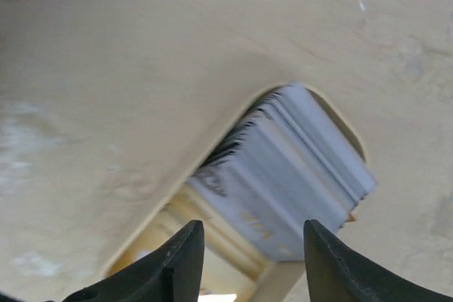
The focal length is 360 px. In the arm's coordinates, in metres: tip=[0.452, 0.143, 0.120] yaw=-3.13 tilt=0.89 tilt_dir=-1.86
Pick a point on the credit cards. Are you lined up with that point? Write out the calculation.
Credit cards: at (297, 171)
Spot straight below the gripper: (207, 205)
Error right in the picture ≈ 0.042 m
Error up in the picture ≈ 0.022 m
Picture right, in the arm's axes = (cos(yaw), sin(yaw)) = (cos(-3.13), sin(-3.13)) = (-1.000, -0.012)
Picture up, in the arm's axes = (-sin(yaw), cos(yaw)) = (0.012, -1.000)
Move = error right × picture right + error up × picture up = 0.042 × (-1.000, -0.012) + 0.022 × (0.012, -1.000) = (-0.042, -0.023) m
Target = tip + move = (0.452, 0.143) + (-0.042, -0.023) = (0.410, 0.120) m
Length of the move = √((-0.042)² + (-0.023)²) = 0.048 m
Lined up (within 0.02 m)? 0.048 ≥ 0.02, so no
